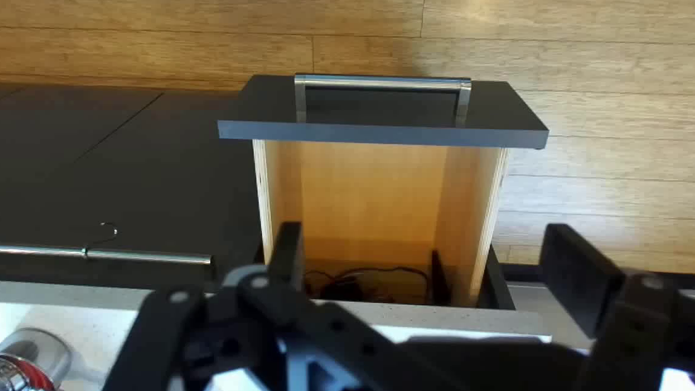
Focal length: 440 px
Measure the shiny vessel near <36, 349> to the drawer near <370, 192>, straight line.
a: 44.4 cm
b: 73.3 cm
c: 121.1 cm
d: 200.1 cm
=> a
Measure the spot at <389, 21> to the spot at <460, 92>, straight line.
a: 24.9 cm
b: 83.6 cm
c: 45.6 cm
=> b
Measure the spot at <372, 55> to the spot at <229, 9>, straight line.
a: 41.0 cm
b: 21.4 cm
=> a
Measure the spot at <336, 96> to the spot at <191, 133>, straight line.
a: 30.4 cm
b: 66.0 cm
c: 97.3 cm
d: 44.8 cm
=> b
